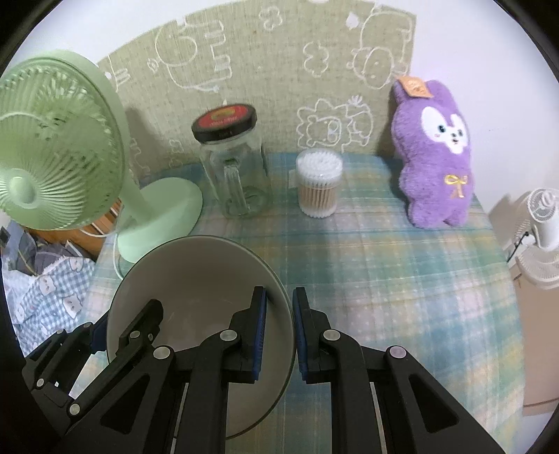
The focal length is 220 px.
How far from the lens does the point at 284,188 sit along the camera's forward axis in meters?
0.321

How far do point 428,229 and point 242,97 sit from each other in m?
0.333

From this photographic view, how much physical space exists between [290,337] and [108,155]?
192 mm

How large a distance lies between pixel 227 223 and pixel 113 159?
0.182m

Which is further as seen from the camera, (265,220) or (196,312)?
(265,220)

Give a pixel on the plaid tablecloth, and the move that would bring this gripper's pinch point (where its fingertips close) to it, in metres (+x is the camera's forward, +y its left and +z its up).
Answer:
(402, 279), offset (0.092, -0.146, -0.012)

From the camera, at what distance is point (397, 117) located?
0.223 m

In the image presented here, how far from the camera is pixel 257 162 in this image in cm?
22.1

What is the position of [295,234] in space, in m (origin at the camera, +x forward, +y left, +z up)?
(0.274, -0.022, 0.006)

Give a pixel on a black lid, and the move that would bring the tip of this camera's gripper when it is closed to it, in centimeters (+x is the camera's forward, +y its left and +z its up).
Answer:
[225,123], offset (5.6, 5.2, 14.9)

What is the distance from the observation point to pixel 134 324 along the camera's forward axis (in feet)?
0.347

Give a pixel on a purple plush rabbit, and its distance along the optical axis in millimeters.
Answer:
(437, 157), 201 millimeters

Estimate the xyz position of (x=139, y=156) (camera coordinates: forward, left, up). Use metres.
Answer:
(0.347, 0.280, 0.167)

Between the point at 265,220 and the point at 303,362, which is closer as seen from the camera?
the point at 303,362

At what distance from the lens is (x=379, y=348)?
0.184 m

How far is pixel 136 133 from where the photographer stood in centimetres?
30.4

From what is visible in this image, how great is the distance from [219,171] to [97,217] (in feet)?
0.513

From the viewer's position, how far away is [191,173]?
0.361m

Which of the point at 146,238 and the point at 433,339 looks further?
the point at 146,238

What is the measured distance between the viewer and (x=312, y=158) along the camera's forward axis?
0.794 ft
